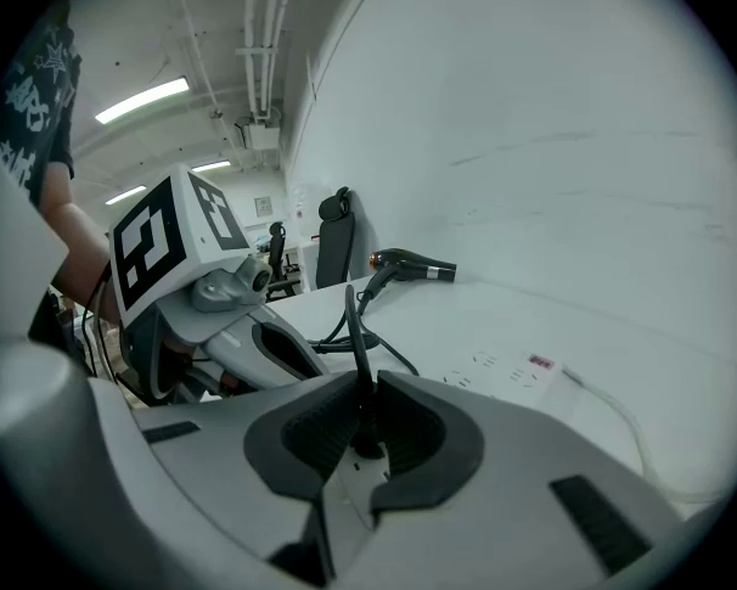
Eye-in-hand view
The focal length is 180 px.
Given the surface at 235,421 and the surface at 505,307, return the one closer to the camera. The surface at 235,421.
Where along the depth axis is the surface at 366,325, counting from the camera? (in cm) 32.4 cm.
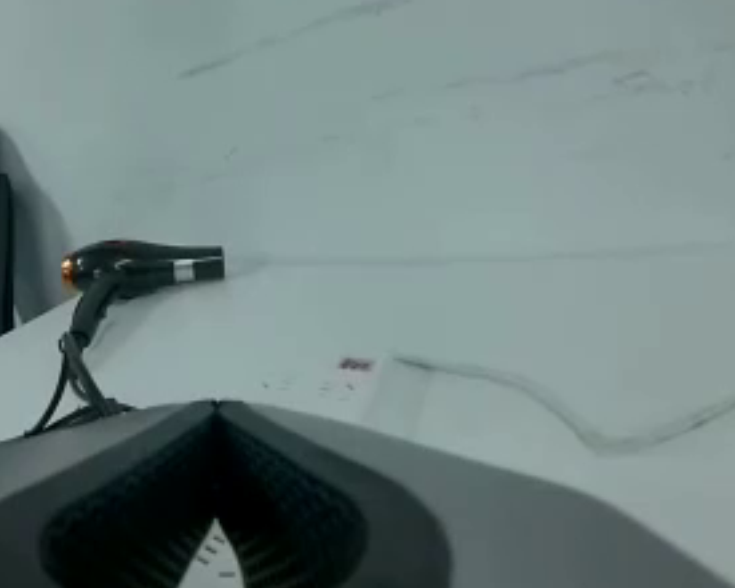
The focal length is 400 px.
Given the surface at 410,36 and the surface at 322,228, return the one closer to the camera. The surface at 410,36.
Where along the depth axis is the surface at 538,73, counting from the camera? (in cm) 40.0 cm.
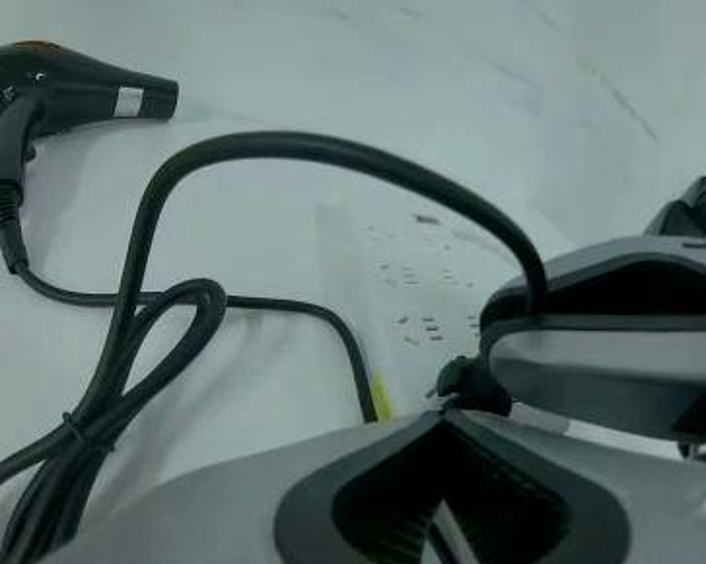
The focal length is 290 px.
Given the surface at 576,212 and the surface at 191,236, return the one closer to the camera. The surface at 191,236.
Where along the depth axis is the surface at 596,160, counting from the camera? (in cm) 48.9 cm.
